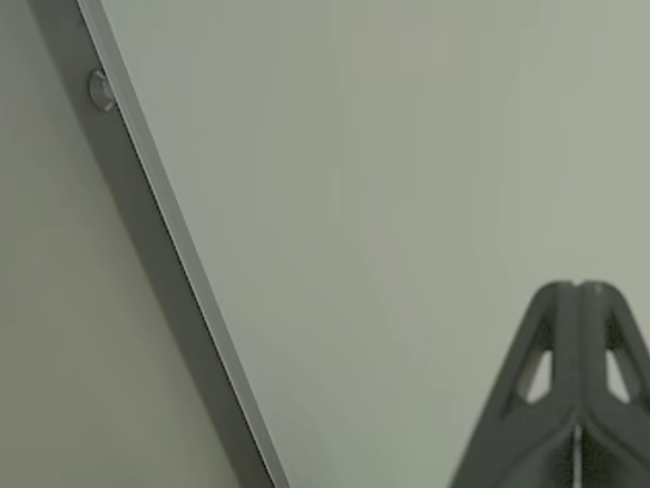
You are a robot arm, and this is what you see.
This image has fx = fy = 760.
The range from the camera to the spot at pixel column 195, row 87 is 68.1 centimetres.
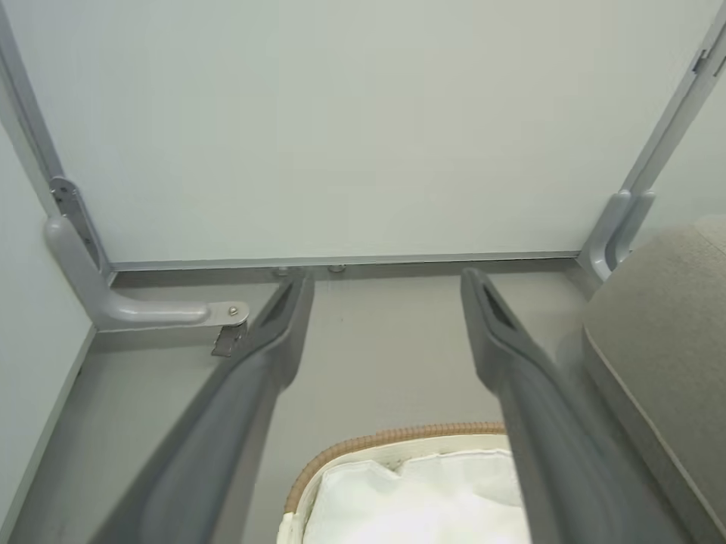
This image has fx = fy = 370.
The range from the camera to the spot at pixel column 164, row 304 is 55.2 centimetres.
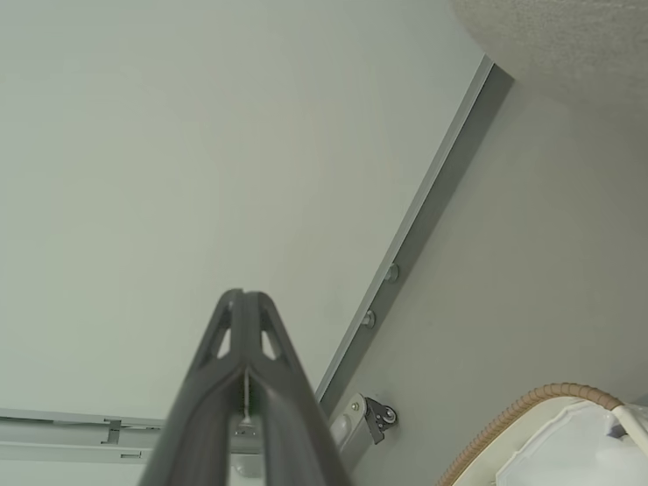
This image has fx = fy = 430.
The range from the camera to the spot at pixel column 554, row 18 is 24.4 centimetres.
